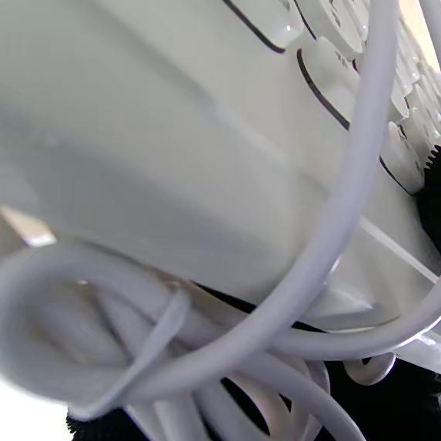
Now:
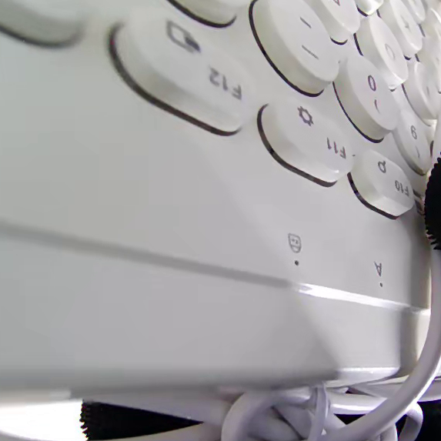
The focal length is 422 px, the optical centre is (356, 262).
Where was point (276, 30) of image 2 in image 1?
out of view
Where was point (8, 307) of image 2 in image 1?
out of view
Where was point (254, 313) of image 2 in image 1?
out of view
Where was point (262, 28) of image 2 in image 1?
out of view
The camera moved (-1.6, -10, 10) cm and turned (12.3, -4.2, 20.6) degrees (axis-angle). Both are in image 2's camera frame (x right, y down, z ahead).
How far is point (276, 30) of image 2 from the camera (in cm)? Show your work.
Same point in image 1: out of view, so can't triangulate
Depth by eye ≈ 7.9 cm
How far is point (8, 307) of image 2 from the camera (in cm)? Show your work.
Same point in image 1: out of view, so can't triangulate
Depth by eye ≈ 4.2 cm
